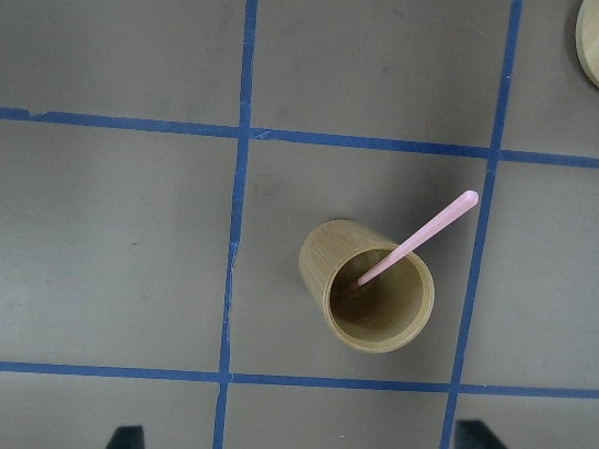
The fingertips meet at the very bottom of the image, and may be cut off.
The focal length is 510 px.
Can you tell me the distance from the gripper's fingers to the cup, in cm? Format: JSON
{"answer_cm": 27.5}
